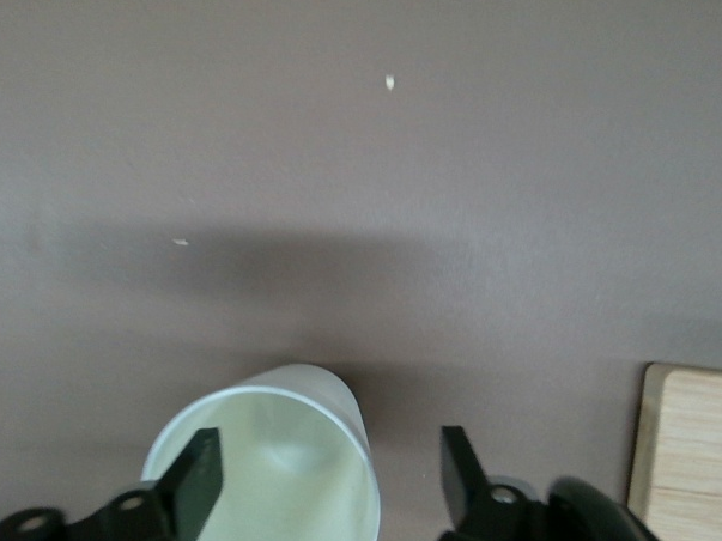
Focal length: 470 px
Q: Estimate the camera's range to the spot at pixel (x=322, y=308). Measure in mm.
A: 222
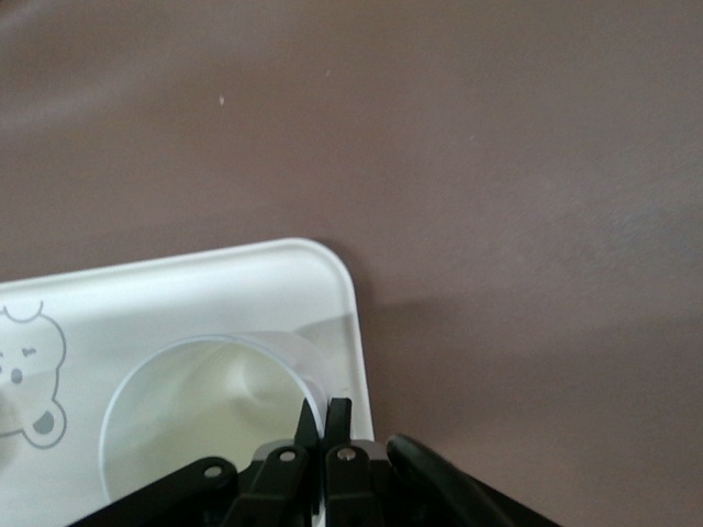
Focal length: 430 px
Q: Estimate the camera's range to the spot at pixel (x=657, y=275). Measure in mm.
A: 211
